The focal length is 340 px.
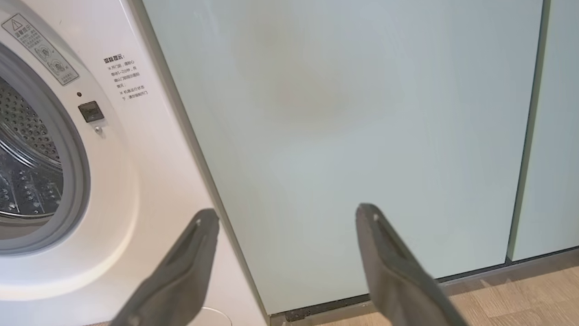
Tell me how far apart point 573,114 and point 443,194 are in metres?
0.189

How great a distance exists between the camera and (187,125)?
0.389m

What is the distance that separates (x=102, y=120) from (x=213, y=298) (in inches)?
12.36

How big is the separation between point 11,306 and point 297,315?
46.3 cm

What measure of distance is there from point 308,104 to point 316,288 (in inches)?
12.20

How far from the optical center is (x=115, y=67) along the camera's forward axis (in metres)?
0.342

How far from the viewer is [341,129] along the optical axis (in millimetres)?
399

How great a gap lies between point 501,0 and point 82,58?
431 millimetres

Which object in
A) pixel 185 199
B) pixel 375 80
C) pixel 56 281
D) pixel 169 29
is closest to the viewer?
pixel 169 29

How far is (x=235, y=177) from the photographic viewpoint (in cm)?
41.7

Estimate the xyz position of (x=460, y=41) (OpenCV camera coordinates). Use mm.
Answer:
(184, -130, 362)

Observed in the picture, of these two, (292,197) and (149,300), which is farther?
(292,197)

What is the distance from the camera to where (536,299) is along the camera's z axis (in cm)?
56.9

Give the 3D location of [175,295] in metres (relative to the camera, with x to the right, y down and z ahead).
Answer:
(-0.025, 0.029, 0.073)

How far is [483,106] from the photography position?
40.3cm

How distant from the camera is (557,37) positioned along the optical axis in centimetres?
36.8

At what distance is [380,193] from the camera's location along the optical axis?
0.451 metres

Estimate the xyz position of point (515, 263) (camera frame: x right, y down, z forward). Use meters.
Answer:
(0.388, 0.172, 0.563)

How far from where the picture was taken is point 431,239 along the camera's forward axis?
1.654 feet

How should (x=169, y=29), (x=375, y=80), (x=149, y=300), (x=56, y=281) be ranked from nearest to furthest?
(x=149, y=300) < (x=169, y=29) < (x=375, y=80) < (x=56, y=281)

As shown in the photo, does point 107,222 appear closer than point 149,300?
No

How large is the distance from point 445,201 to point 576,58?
0.229 metres
